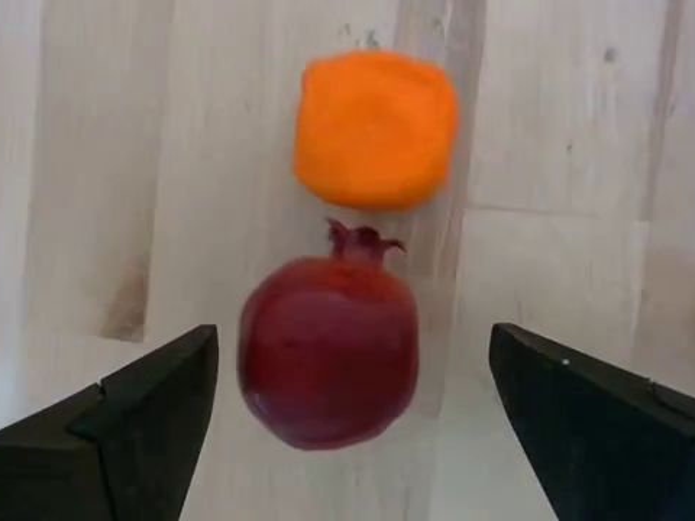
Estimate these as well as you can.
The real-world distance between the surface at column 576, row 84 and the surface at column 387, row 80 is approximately 5.7cm.
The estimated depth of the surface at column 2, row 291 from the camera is 15.2cm.
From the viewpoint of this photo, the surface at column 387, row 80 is 10.8cm away.
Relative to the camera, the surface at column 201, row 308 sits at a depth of 14.4cm.
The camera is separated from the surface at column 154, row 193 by 14.5cm.
